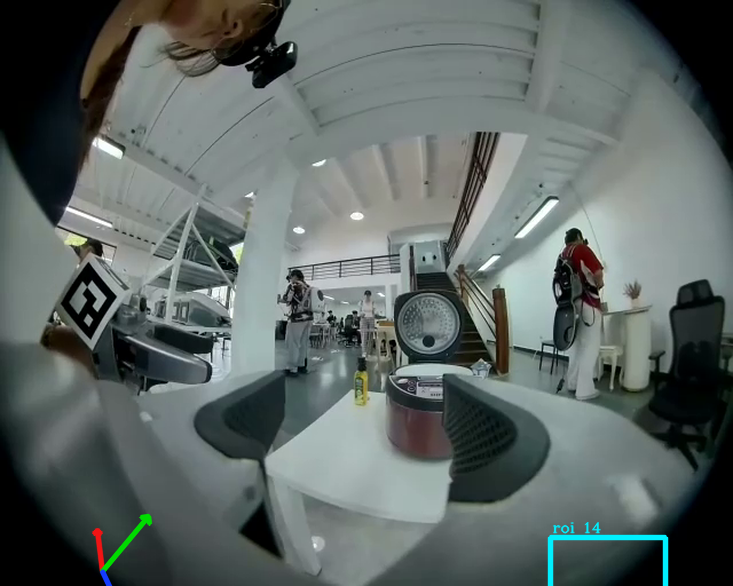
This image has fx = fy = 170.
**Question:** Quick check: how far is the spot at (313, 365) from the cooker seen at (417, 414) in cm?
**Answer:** My estimate is 316 cm.

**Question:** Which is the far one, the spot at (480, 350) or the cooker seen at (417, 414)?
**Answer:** The spot at (480, 350) is more distant.

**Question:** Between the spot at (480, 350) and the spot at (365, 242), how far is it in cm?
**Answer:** approx 546 cm

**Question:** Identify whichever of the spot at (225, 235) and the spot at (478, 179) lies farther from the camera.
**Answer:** The spot at (478, 179) is farther.

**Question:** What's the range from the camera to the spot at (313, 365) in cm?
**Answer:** It's roughly 303 cm from the lens.

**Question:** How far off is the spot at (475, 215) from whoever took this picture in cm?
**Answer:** About 264 cm.

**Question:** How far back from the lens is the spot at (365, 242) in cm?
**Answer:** The spot at (365, 242) sits about 672 cm away.

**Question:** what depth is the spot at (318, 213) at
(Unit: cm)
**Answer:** Approximately 676 cm.

